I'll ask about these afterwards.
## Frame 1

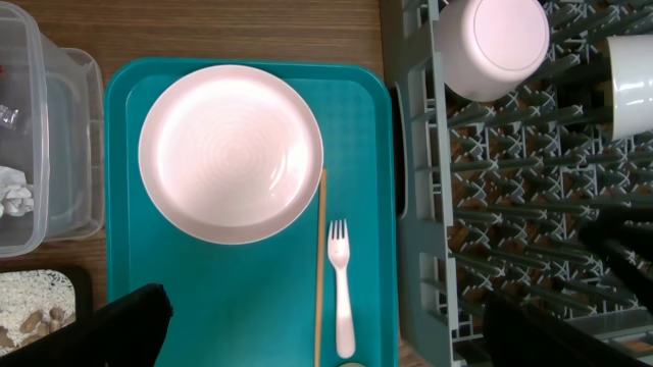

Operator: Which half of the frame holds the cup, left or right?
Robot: Right
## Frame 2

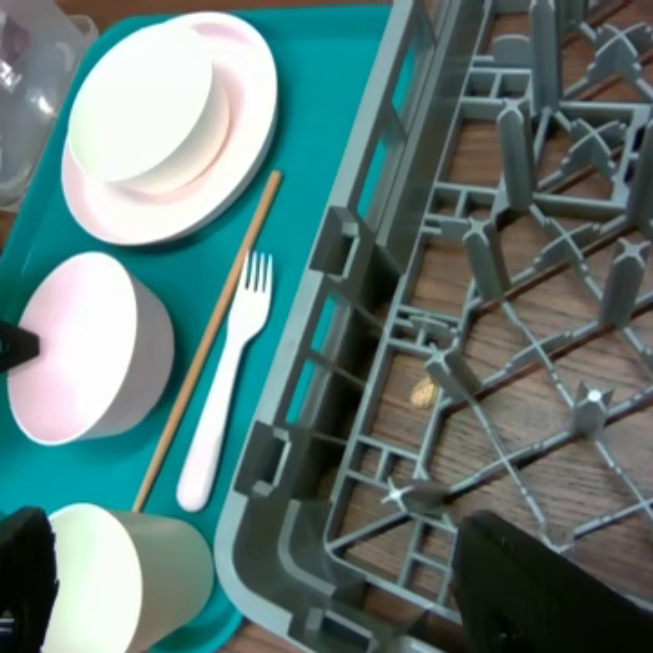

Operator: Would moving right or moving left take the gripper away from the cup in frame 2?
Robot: Right
